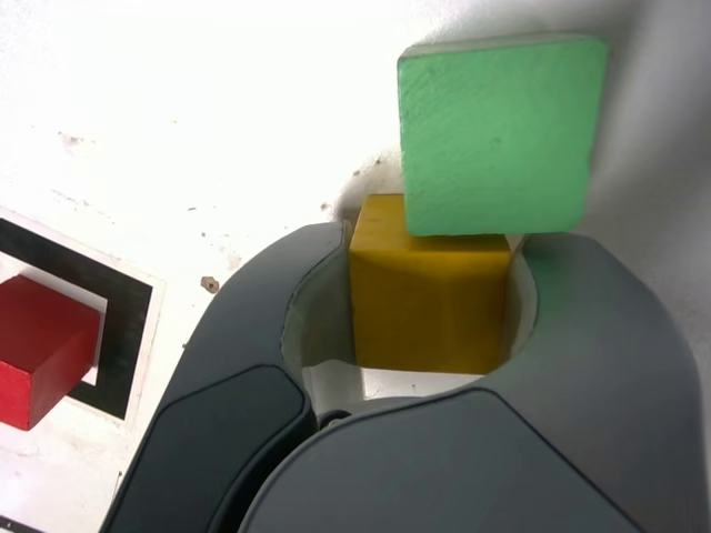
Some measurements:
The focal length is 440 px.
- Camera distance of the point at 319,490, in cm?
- 5.4 centimetres
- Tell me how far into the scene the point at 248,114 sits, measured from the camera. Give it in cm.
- 13.8 centimetres
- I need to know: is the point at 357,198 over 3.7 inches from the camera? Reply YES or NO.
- YES
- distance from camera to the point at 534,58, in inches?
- 3.2 inches
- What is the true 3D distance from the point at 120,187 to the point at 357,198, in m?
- 0.088 metres
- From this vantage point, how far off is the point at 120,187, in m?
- 0.159 metres
